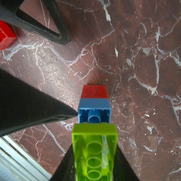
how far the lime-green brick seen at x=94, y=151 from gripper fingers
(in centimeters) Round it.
roughly 2 centimeters
